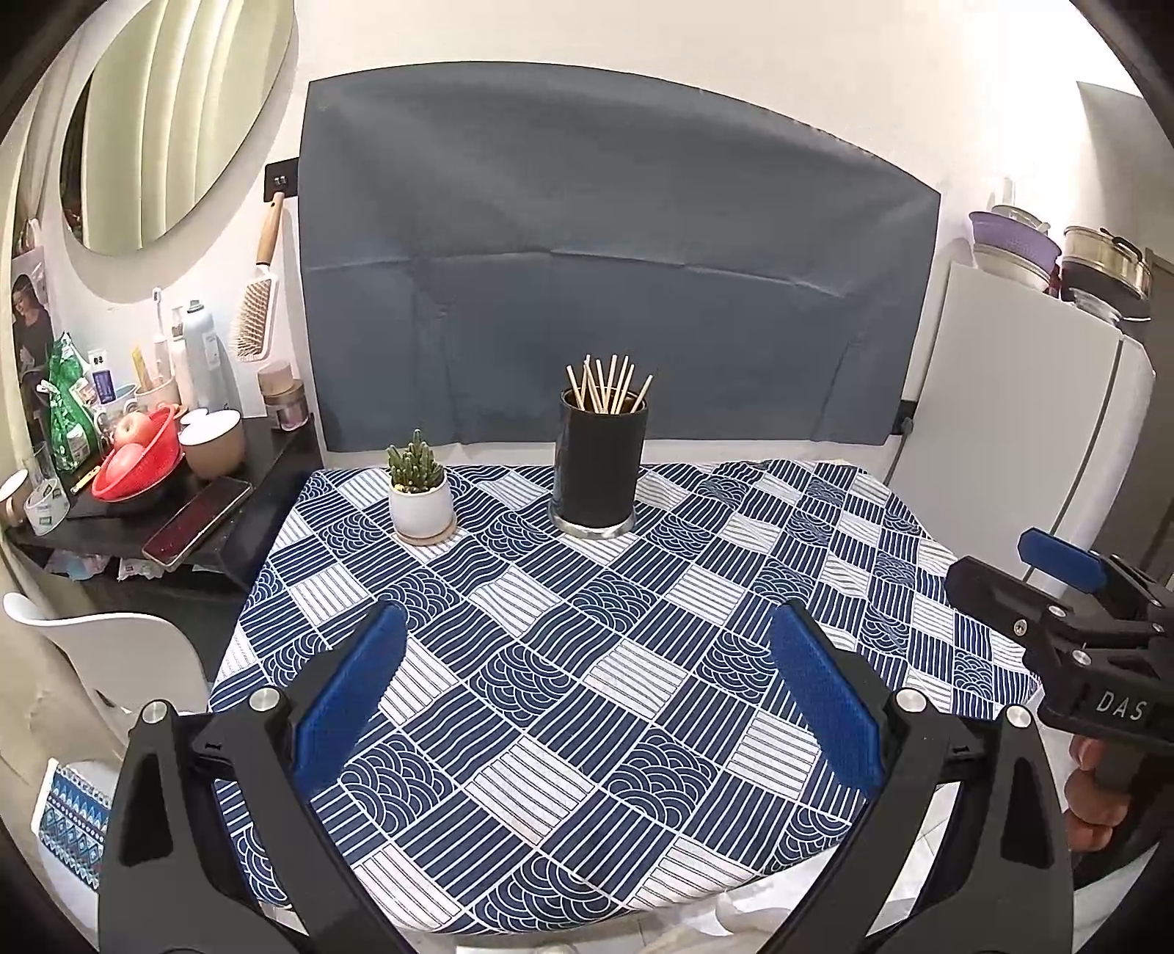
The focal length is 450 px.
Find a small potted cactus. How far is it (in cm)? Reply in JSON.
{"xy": [422, 498], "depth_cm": 48.3}
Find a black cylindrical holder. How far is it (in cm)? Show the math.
Position in the image: (596, 452)
Edges: (555, 460), (638, 470)
Apparent size = √((638 − 555)² + (470 − 460)²) = 84 px
True size ≈ 10.1 cm
Distance = focal length × true size / apparent size = 450 × 10.1 / 84 = 54.1 cm
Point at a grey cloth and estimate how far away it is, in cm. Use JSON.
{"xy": [499, 223], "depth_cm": 55.5}
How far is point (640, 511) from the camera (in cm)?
62.3
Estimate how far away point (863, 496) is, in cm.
70.1
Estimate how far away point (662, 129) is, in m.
0.511
